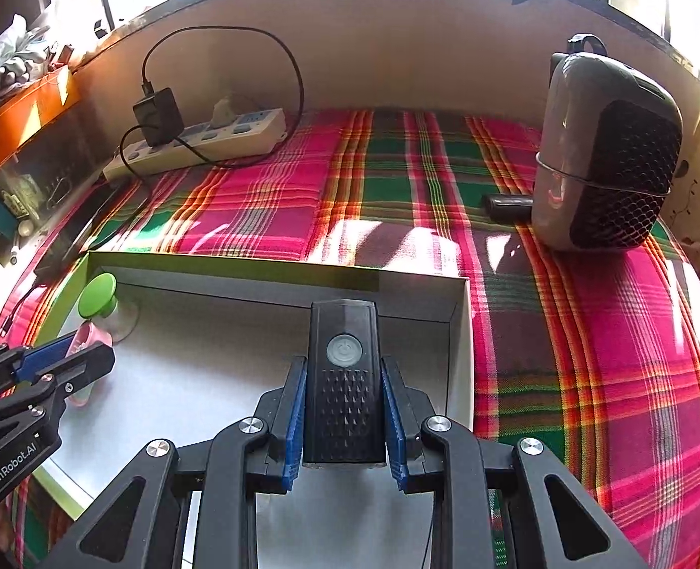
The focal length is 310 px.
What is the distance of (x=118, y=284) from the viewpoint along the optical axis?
7.19 inches

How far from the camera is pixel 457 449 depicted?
65mm

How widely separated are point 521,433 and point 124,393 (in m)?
0.204

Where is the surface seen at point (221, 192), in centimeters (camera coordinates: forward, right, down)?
(24.5, -11.2, -8.1)

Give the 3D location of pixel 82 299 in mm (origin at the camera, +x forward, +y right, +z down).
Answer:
(137, -164, 9)

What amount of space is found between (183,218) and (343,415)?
208 mm

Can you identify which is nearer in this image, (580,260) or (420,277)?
(420,277)

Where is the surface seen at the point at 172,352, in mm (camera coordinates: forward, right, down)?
(148, -98, 37)

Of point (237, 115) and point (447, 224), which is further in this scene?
point (237, 115)

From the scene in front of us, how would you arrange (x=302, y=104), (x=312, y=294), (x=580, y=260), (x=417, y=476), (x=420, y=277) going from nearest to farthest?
(x=417, y=476), (x=420, y=277), (x=312, y=294), (x=580, y=260), (x=302, y=104)

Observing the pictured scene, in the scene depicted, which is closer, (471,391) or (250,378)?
(471,391)

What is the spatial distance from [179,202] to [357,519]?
27.4 cm

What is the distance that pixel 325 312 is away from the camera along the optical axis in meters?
0.122

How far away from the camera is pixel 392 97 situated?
0.335 m

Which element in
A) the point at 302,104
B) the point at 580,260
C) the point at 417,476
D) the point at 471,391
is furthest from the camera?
the point at 302,104

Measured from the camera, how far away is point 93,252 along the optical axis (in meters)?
0.159

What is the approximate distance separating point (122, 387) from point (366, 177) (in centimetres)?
23.0

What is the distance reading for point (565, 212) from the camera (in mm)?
144

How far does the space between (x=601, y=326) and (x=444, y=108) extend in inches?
12.45

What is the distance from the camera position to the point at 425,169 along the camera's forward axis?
0.245 m

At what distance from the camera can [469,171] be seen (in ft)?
0.795

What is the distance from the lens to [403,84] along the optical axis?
12.55 inches

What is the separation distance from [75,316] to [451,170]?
0.316 meters
